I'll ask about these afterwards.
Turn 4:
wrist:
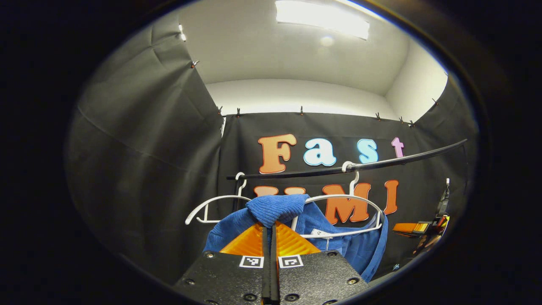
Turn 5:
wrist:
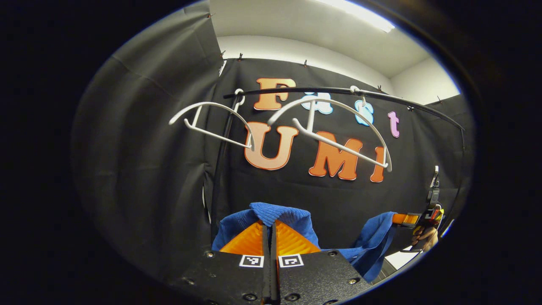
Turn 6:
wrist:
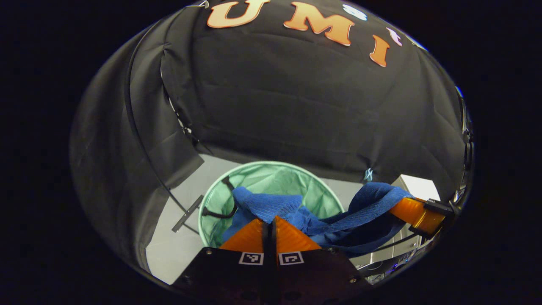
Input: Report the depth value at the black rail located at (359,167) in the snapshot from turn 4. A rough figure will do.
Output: Approximately 27 cm.
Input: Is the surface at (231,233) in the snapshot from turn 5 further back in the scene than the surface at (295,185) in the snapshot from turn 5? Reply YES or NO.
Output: NO.
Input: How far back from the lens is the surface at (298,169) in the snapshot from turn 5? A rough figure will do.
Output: Approximately 80 cm.
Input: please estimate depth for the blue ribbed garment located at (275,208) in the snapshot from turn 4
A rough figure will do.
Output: Approximately 14 cm.
